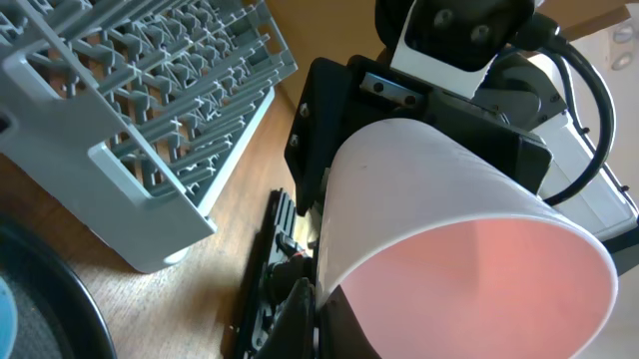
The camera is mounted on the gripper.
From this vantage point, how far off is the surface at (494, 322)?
11.8 cm
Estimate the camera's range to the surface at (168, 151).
39.4 cm
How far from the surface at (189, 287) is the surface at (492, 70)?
36.2 cm
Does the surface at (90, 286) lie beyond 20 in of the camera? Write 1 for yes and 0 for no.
0
